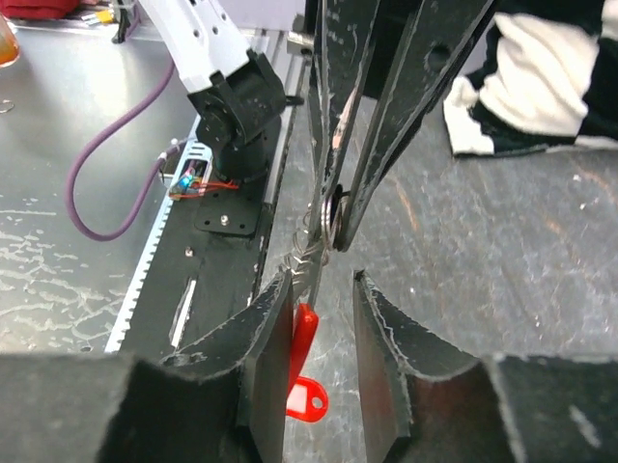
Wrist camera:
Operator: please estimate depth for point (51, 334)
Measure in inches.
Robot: About 16.1 inches.
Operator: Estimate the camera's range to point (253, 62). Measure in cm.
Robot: Its depth is about 40.6 centimetres.
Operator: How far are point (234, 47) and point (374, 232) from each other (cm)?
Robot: It's about 24.1 centimetres.
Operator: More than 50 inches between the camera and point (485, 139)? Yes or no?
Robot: No
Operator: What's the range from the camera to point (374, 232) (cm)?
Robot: 47.7 centimetres, roughly.
